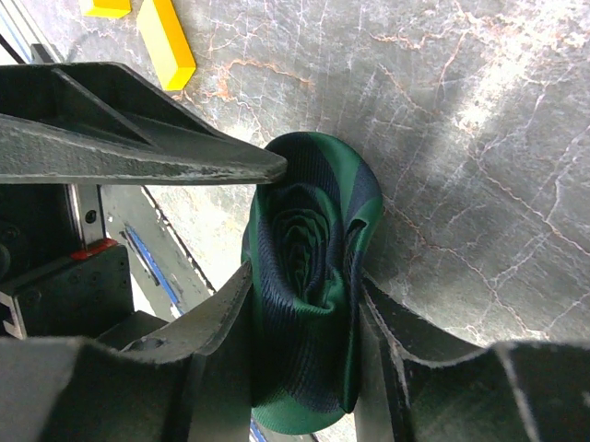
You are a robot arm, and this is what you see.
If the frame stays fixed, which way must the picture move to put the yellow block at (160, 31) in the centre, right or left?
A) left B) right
B

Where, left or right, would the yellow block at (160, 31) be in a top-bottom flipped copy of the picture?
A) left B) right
A

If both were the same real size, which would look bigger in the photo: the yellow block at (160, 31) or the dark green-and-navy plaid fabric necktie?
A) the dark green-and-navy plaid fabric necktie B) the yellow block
A

